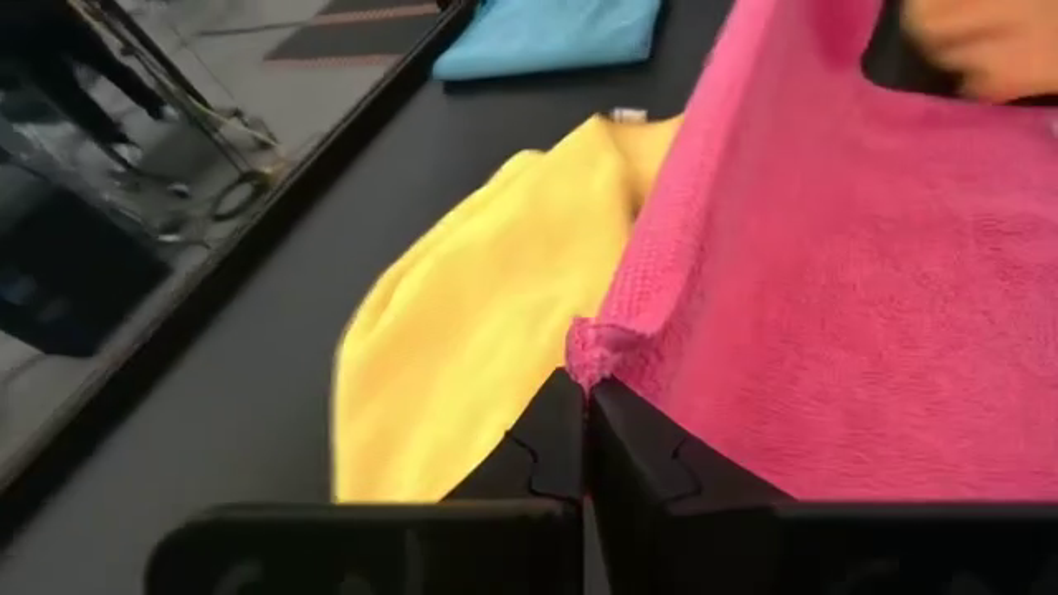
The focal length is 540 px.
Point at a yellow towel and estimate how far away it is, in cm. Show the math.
Position in the image: (450, 352)
Edges: (335, 490), (627, 124)
Size in pixels = sqrt((627 - 335)**2 + (490 - 124)**2) = 468 px
Actual size ~ 27.4 cm
Depth = focal length * actual size / size in pixels = 540 * 27.4 / 468 = 31.6 cm
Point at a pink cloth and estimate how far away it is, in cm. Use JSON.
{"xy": [829, 319], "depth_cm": 21.1}
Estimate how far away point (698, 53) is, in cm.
40.6
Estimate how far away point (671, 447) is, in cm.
7.1
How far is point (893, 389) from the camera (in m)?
0.19
